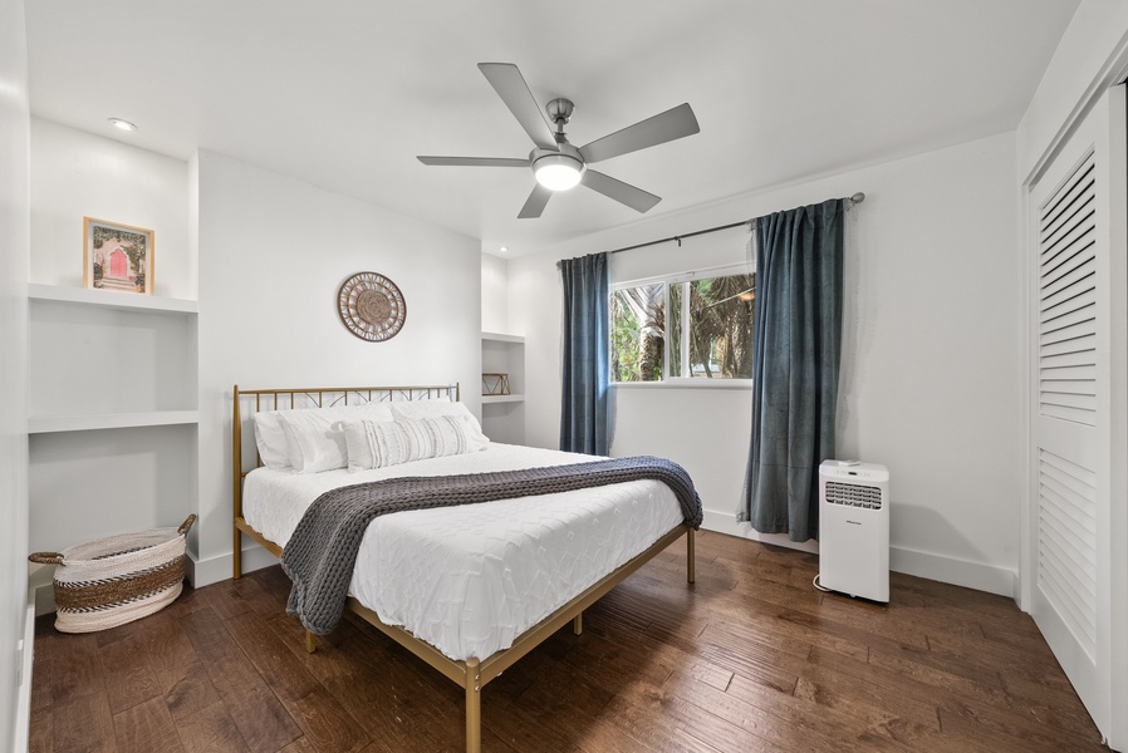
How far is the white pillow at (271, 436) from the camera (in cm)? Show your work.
Endpoints: (266, 411), (278, 468)
Actual size ~ 36.2 cm
Size in the image = sqrt((278 - 266)**2 + (468 - 411)**2) = 58 px
Focal length ~ 450 px
Distance = focal length * actual size / size in the image = 450 * 36.2 / 58 = 280.9 cm
